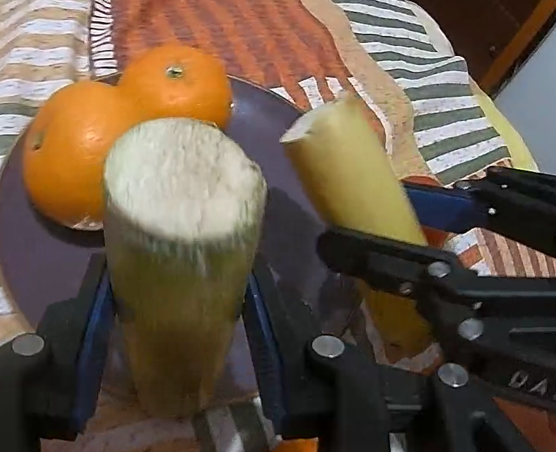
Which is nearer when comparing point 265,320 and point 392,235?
point 265,320

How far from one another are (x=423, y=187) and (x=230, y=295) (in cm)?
11.6

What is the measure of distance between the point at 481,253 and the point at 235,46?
22.7 centimetres

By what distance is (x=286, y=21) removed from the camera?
0.309 meters

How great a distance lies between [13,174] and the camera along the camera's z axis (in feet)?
0.577

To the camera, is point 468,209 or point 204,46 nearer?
point 468,209

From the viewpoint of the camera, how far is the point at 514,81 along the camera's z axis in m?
1.163

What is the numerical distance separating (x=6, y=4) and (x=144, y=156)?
26.3cm

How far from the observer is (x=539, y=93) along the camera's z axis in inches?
43.24

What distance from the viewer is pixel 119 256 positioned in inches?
3.21

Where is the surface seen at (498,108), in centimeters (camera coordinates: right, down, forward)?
(75.3, -34.6, 124.1)

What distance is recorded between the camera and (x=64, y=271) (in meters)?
0.173

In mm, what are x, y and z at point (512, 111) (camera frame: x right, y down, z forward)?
(785, -325, 1202)

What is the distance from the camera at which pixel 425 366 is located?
217 millimetres

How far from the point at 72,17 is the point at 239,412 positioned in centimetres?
25.1

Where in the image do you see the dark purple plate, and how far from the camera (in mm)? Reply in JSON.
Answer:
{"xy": [35, 257], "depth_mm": 167}

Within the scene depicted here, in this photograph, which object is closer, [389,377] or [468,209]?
[389,377]

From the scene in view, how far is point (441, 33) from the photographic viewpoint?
0.434 m
